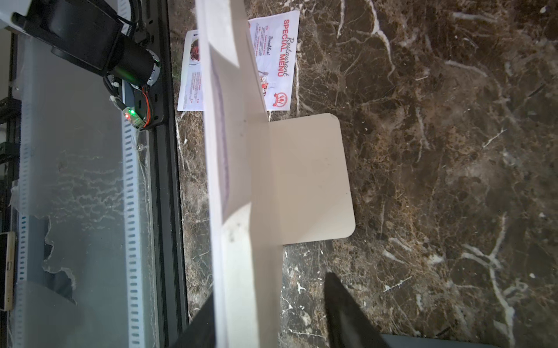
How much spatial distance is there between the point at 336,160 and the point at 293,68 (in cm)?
14.1

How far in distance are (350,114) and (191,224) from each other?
11.15 inches

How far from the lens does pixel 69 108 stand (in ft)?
1.460

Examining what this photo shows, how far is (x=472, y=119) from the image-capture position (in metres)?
0.210

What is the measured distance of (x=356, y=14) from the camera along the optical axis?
25.8 centimetres

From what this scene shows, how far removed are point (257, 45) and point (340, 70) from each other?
0.447ft

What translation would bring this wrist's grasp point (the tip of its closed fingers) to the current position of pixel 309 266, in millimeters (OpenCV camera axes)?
(41, 62, 155)

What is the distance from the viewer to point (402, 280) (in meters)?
0.218

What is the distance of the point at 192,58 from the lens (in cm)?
34.4

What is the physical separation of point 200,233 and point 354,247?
0.227 metres

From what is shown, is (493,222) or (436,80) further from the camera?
(436,80)

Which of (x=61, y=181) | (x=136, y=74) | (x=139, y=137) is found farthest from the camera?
(x=61, y=181)

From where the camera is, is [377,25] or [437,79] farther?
[377,25]

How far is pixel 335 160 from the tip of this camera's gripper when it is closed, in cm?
17.6

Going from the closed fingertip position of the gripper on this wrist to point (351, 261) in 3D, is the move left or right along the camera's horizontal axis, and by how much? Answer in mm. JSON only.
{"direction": "right", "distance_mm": 88}

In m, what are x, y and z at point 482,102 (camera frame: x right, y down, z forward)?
(0.219, -0.071, 0.208)

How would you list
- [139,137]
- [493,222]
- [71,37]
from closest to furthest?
1. [493,222]
2. [71,37]
3. [139,137]

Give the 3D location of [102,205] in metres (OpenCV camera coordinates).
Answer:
(-0.347, 0.060, 0.385)

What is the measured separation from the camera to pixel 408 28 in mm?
237

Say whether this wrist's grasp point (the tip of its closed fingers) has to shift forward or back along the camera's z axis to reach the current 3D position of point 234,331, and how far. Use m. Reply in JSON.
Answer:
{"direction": "back", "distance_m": 0.046}

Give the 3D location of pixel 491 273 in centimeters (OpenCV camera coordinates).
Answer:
(21.4, 9.4, 19.5)

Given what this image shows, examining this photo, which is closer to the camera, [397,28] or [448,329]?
[448,329]

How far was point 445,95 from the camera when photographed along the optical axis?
219mm

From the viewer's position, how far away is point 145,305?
1.090 ft

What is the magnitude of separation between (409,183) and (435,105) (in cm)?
8.7

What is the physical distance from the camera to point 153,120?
0.347 m
